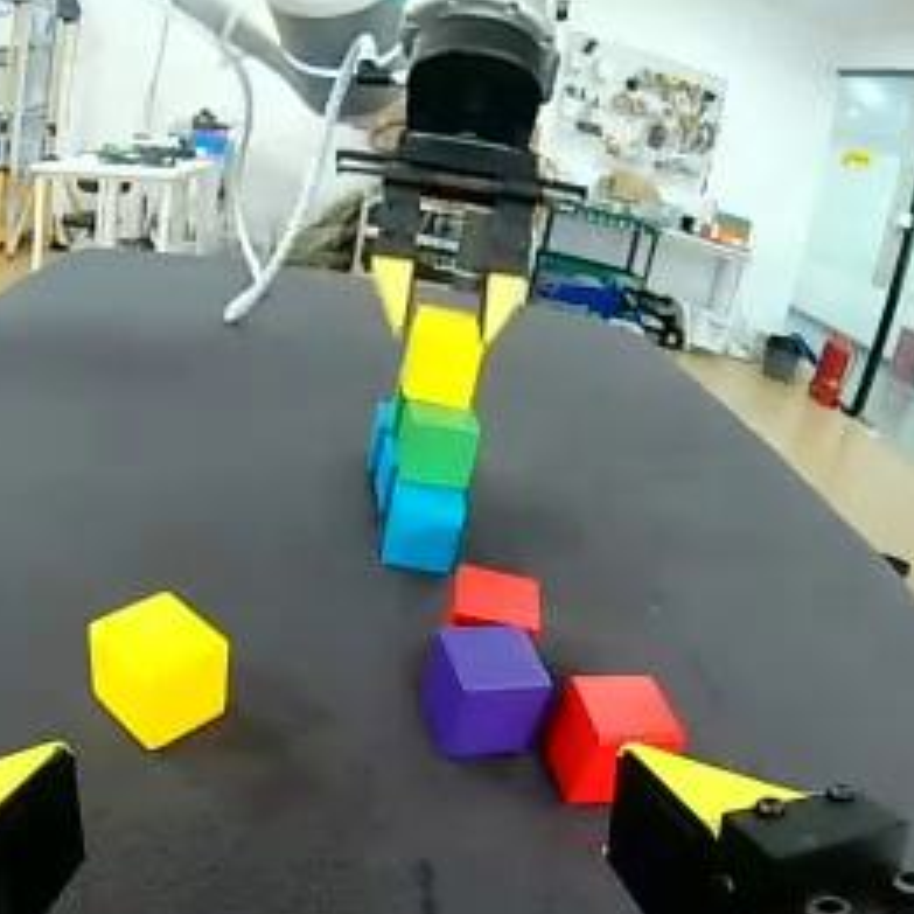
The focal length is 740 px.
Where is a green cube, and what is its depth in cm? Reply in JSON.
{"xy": [439, 435], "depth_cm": 30.8}
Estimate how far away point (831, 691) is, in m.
0.277
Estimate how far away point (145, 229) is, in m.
3.826
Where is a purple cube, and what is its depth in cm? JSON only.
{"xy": [485, 688], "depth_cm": 21.0}
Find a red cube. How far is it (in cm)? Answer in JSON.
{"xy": [611, 712], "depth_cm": 20.8}
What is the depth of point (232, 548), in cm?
30.8
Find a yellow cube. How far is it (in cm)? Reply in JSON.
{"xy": [159, 660], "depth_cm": 19.6}
